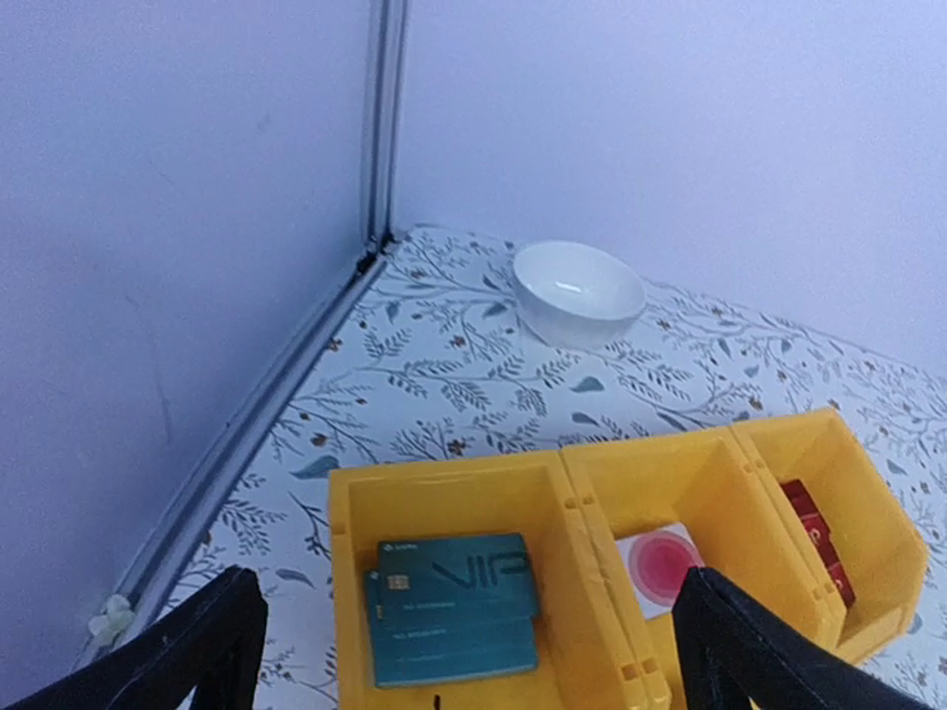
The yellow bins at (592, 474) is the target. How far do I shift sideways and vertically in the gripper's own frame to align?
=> 6.8 centimetres to the right, 9.1 centimetres down
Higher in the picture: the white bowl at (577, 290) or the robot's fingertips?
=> The white bowl at (577, 290)
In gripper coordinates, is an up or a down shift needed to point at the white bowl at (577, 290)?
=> Down
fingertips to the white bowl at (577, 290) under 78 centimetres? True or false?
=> True
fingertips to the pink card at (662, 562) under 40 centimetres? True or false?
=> True
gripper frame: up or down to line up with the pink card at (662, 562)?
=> Down
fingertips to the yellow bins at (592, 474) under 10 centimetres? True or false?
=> False
